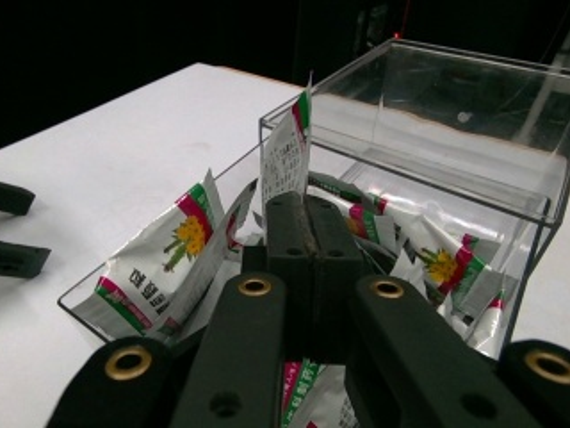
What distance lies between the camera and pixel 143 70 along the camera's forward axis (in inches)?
53.59

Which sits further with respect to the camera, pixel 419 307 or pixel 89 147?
pixel 89 147

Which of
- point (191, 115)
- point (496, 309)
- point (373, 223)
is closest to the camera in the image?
point (496, 309)

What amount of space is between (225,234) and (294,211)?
0.069 metres

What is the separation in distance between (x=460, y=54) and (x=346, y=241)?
293mm

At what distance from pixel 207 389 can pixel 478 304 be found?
0.604 ft

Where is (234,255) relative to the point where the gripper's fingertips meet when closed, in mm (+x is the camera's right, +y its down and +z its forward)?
(-30, 15, 89)

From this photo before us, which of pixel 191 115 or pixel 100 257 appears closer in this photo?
pixel 100 257

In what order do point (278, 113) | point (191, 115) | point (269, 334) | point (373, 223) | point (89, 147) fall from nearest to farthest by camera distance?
point (269, 334) < point (373, 223) < point (278, 113) < point (89, 147) < point (191, 115)

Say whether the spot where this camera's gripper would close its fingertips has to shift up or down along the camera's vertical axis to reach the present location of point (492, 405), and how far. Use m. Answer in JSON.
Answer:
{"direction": "down", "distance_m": 0.017}

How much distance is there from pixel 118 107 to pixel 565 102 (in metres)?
0.466

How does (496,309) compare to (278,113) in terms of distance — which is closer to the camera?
(496,309)

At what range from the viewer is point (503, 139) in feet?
1.087

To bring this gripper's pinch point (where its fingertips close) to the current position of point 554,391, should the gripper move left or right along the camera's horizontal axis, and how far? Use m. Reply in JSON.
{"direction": "right", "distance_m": 0.032}

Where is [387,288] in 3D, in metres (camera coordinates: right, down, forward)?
(0.020, 0.014, 0.076)

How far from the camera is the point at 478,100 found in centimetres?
32.5

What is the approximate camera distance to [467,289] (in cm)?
19.9

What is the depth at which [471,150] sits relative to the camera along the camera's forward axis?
1.161 ft

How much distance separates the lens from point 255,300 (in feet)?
0.228

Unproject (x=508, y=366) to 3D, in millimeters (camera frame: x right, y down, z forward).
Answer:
(33, 22, 58)

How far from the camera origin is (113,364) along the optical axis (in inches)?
2.20

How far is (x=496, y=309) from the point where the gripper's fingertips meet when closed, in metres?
0.073

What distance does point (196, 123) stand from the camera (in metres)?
0.457

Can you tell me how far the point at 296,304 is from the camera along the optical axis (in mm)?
84

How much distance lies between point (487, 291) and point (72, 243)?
29.3cm

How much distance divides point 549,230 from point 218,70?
524 millimetres

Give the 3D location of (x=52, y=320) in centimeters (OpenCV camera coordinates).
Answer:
(-15.5, 7.1, 24.9)
